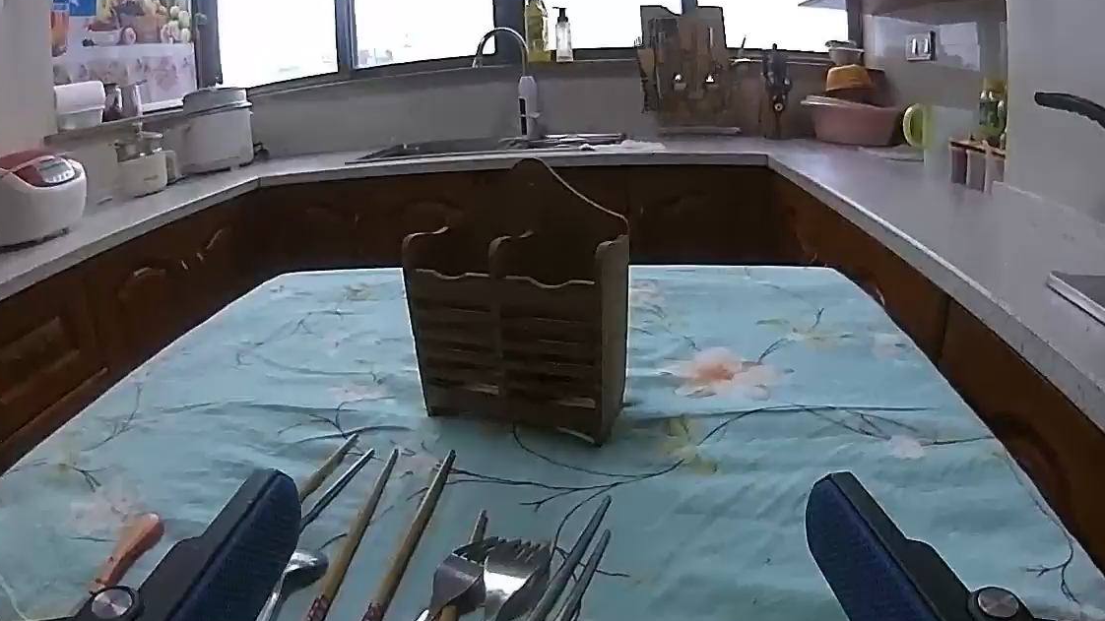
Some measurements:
The span of the wooden slatted utensil holder from edge to edge is 0.146m.
Straight-line distance, the wooden slatted utensil holder located at (518, 295) to the metal fork located at (518, 567): 0.165m.
From the viewpoint of this photo, the metal fork located at (518, 567) is 0.283m away.
